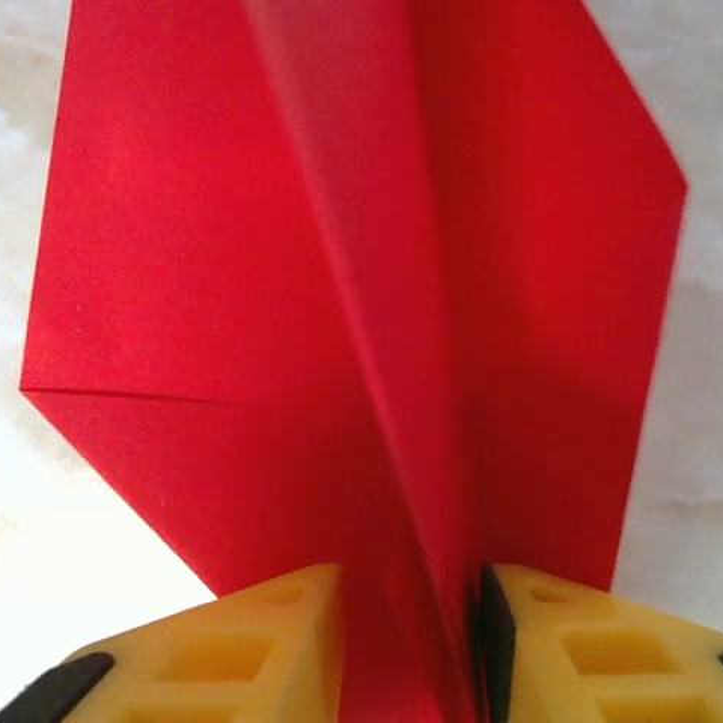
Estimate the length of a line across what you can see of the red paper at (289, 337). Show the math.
Physical span: about 10.7 cm
Edges: (33, 302), (647, 386)
Span in pixels = sqrt((647 - 33)^2 + (386 - 302)^2) = 620 px
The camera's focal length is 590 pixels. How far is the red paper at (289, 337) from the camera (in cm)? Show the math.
Depth = focal length * physical span / span in pixels = 590 * 10.7 / 620 = 10.2 cm
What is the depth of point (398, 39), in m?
0.093
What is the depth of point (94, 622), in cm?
10.6
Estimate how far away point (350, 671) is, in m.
0.102
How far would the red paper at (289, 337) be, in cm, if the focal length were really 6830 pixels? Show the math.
Depth = focal length * physical span / span in pixels = 6830 * 10.7 / 620 = 117.9 cm
